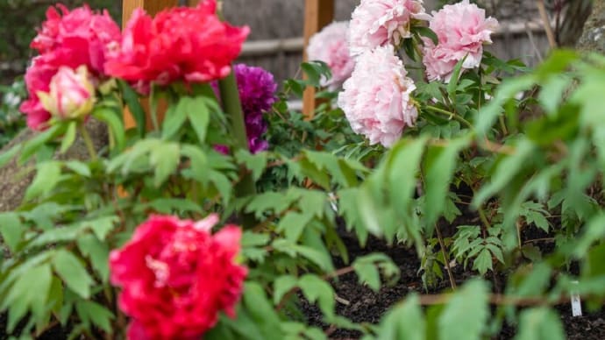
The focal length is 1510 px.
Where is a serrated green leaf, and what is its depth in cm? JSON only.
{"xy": [439, 178], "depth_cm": 175.3}
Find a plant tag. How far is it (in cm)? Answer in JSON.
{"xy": [576, 304], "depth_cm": 265.1}
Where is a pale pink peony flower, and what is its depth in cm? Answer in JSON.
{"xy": [379, 96], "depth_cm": 241.3}
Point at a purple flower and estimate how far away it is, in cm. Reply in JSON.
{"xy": [254, 102], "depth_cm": 308.8}
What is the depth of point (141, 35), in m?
1.939
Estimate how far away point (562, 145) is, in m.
1.711
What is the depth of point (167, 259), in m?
1.770
